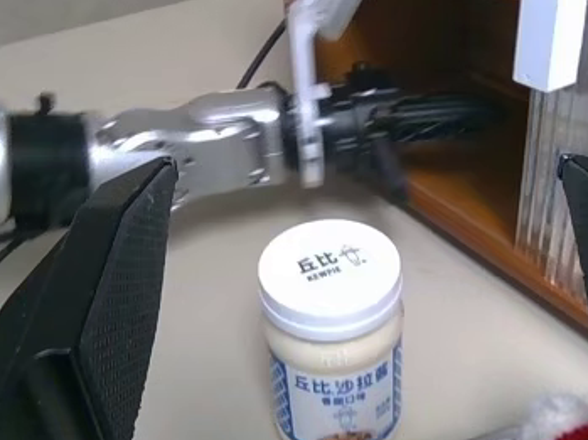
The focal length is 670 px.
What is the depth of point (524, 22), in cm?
27.3
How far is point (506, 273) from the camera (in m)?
0.373
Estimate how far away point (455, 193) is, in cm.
40.4
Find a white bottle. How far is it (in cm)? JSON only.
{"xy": [329, 272], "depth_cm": 25.2}
